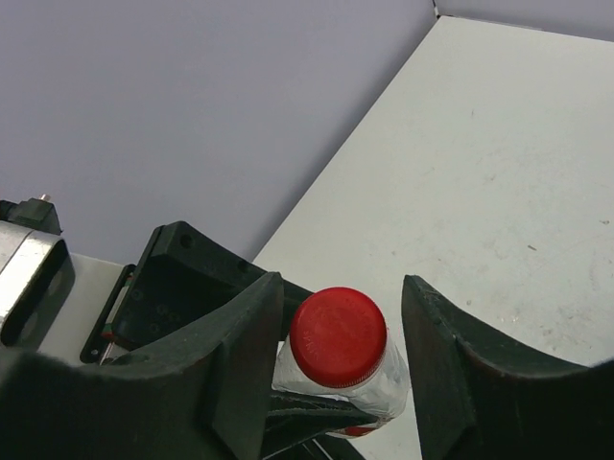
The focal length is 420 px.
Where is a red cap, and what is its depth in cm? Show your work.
Position in the image: (339, 325)
Edge pixels: (338, 287), (338, 387)
Apparent size = 387 - 287 = 100 px
True size ≈ 3.1 cm
Distance = focal length × true size / apparent size = 420 × 3.1 / 100 = 13.0 cm
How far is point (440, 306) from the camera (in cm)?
10.9
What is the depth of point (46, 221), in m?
0.164
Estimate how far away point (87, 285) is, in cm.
19.2
